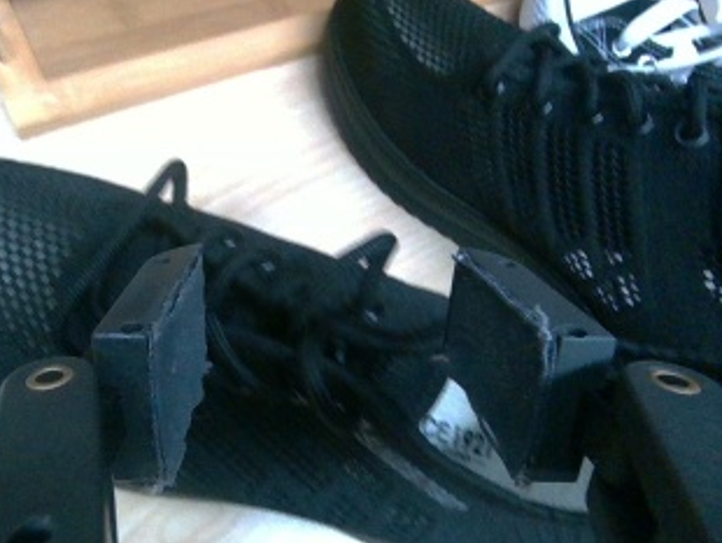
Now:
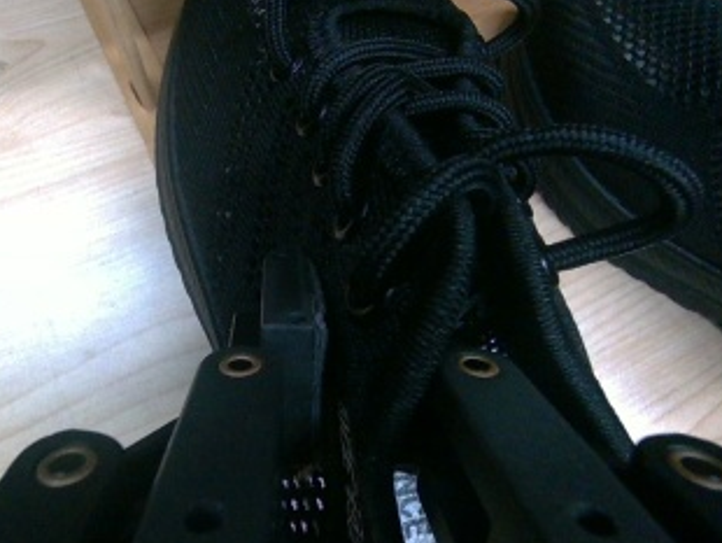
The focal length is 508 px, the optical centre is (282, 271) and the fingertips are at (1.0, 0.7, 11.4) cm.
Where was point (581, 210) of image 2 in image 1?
[380, 165]
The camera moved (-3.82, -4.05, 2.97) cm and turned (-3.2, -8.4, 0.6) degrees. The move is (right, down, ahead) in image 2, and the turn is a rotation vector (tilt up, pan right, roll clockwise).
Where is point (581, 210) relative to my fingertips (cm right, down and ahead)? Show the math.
In image 1: (380, 165)
Lens distortion: small
With the camera's turn undone = (380, 165) rotated by (3.2, 8.4, -0.6) degrees = (461, 129)
Shift in x = 461 − 581 = -120 px
Pixels from centre = 461 − 282 = 179 px
Depth = (focal length × move right − pixels from centre × move ahead) ÷ shift = (508 × (-3.82) − 179 × 2.97) ÷ (-120) = (-1940.56 − 531.63) ÷ (-120) = -2472.19 ÷ (-120) = 20.6 cm
Right of the camera ≈ 12.3 cm
Down from the camera ≈ -2.5 cm
From the fingertips = (right, down, depth) − fingertips = (12.3, -2.5, 20.6) − (1.0, 0.7, 11.4) = (11.3, -3.2, 9.2) cm
Would closing now pinch that exact spot? no
